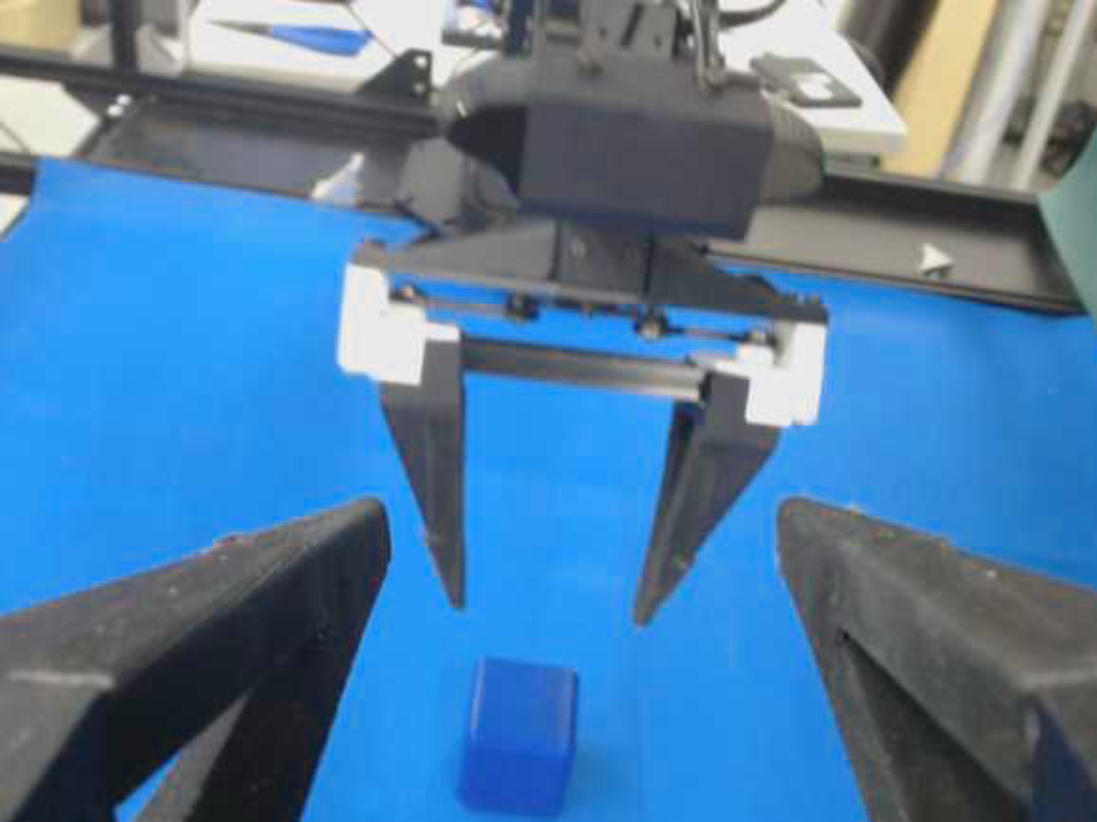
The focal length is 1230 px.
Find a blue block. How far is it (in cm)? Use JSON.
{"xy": [520, 735], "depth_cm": 42.2}
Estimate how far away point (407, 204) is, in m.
0.78
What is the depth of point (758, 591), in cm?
57.5
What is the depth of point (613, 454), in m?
0.64
